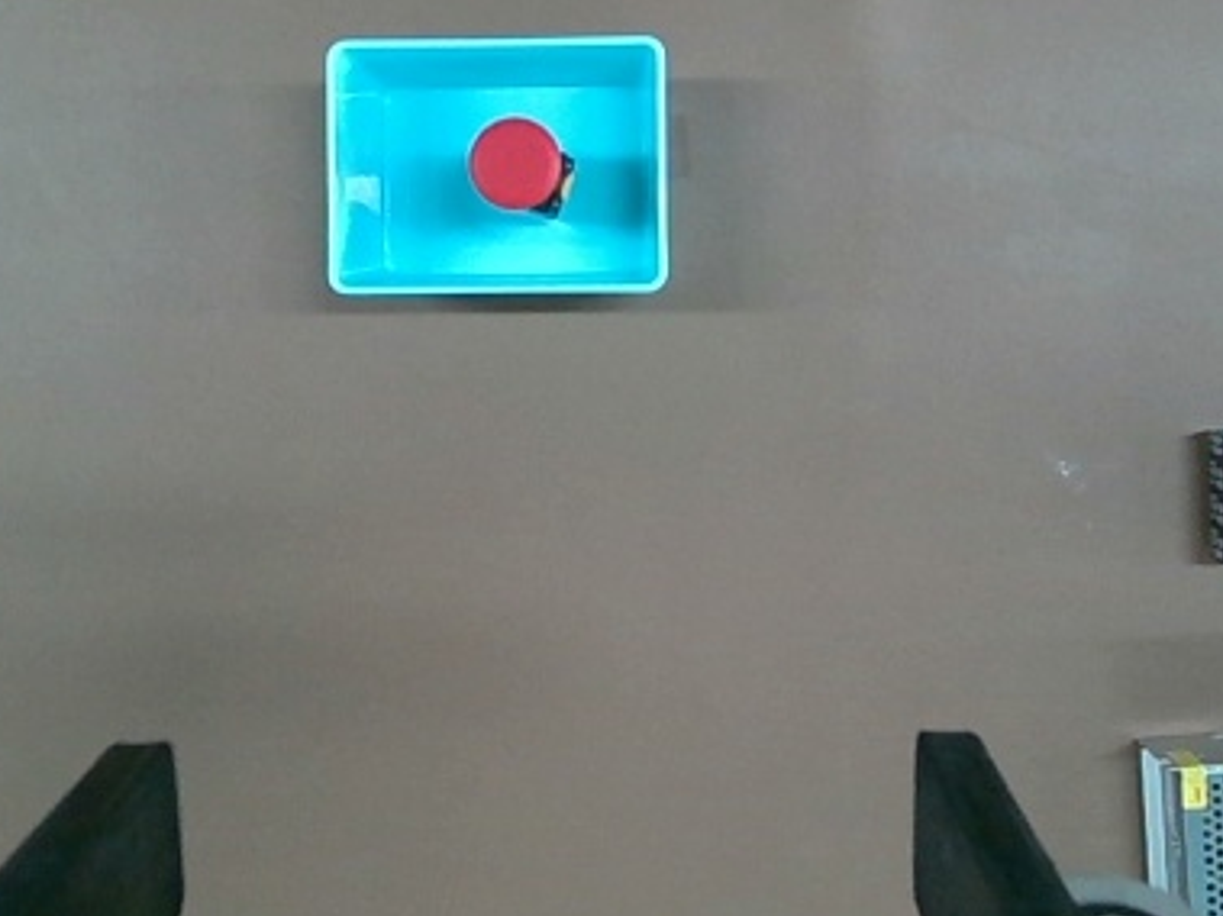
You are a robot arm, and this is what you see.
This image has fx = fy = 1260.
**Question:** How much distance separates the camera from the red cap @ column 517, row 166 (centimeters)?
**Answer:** Roughly 51.9 centimeters from the viewpoint.

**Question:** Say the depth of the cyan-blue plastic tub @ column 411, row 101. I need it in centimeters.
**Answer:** The cyan-blue plastic tub @ column 411, row 101 sits about 59.8 centimeters away.

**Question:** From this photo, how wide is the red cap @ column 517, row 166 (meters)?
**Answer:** Around 0.039 meters across.

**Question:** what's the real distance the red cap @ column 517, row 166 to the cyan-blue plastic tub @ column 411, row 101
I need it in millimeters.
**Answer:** It's about 105 millimeters.

